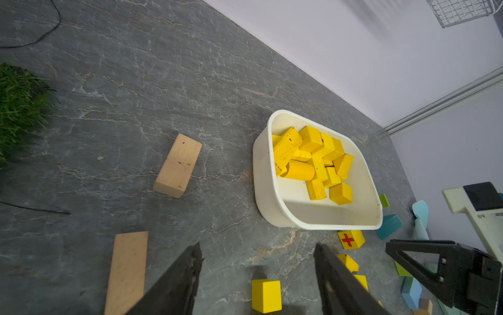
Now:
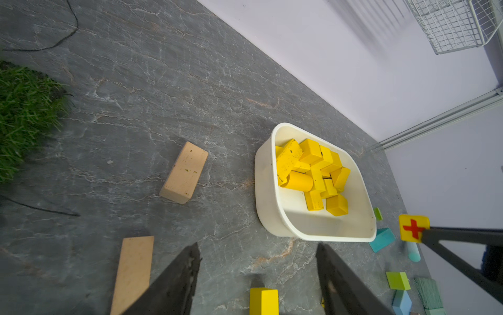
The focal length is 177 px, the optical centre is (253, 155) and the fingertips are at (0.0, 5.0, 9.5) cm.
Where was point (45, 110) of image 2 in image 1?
[27, 106]
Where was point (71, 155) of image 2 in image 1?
[58, 153]
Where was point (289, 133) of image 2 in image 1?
[288, 121]
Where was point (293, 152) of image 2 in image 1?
[292, 140]
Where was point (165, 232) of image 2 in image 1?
[160, 227]
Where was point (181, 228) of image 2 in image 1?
[177, 222]
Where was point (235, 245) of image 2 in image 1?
[234, 237]
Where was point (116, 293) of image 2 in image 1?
[110, 289]
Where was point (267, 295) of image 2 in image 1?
[269, 288]
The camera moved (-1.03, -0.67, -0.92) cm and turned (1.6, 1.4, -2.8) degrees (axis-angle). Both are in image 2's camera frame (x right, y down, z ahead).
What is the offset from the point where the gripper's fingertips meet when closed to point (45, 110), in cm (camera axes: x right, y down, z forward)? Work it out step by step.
In image 1: (27, 106)
Lens distortion: small
Corrected for the turn = (27, 106) rotated by (-1.6, -1.4, 2.8) degrees = (20, 98)
Shift in x = 20 - 45 = -25 px
Pixels from centre = 20 - 253 = -233 px
Depth = (focal length * move right - pixels from centre * move ahead) / shift = (177 * (-1.03) - (-233) * (-0.92)) / (-25) = (-182.31 - 214.36) / (-25) = -396.67 / (-25) = 15.9 cm
Right of the camera ~ -18.7 cm
Down from the camera ~ -3.8 cm
Offset = (right, down, depth) - fingertips = (-18.7, -3.8, 15.9) - (0.0, 5.0, 9.5) = (-18.7, -8.8, 6.4) cm
Between the fingers? no
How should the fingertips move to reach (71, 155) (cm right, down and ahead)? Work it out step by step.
In image 1: (58, 153)
Lens distortion: small
Corrected for the turn = (58, 153) rotated by (-1.6, -1.4, 2.8) degrees = (49, 148)
Shift in x = 49 - 71 = -22 px
Pixels from centre = 49 - 253 = -204 px
Depth = (focal length * move right - pixels from centre * move ahead) / shift = (177 * (-1.03) - (-204) * (-0.92)) / (-22) = (-182.31 - 187.68) / (-22) = -369.99 / (-22) = 16.8 cm
Right of the camera ~ -17.4 cm
Down from the camera ~ 0.1 cm
Offset = (right, down, depth) - fingertips = (-17.4, 0.1, 16.8) - (0.0, 5.0, 9.5) = (-17.4, -4.9, 7.3) cm
Between the fingers? no
